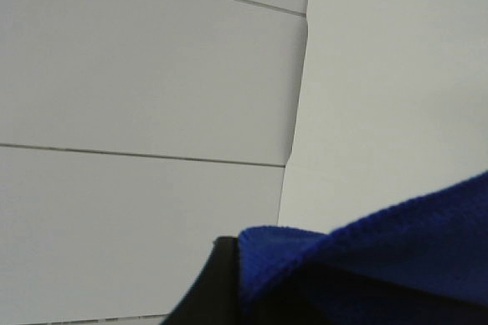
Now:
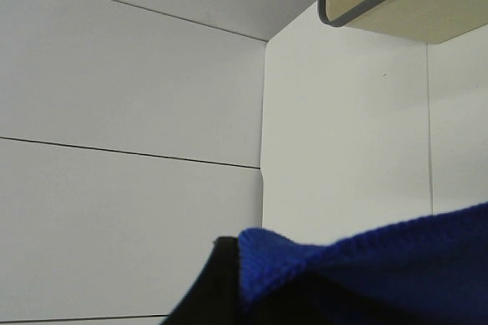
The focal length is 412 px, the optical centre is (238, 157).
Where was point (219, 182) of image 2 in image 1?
[259, 28]
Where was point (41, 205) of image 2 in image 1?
[70, 31]
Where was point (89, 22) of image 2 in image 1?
out of view
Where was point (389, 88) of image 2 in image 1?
out of view
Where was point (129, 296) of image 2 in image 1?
[161, 137]
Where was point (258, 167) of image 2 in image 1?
[303, 16]
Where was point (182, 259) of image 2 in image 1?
[215, 106]
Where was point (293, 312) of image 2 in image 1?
on the gripper
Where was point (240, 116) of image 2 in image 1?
out of view
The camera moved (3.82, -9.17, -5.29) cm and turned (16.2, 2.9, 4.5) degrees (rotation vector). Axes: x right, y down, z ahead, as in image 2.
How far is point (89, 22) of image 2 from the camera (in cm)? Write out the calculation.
Match in image 1: out of view, so can't triangulate
Depth by eye ≈ 102.9 cm
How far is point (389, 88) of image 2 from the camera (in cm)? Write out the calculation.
Match in image 1: out of view, so can't triangulate
Depth by eye ≈ 78.6 cm
